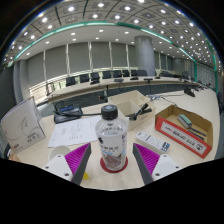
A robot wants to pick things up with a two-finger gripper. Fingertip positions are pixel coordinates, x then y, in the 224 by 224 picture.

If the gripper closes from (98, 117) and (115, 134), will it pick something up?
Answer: Yes

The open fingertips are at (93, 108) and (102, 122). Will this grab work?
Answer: No

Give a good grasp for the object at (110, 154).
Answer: [[92, 118], [133, 124]]

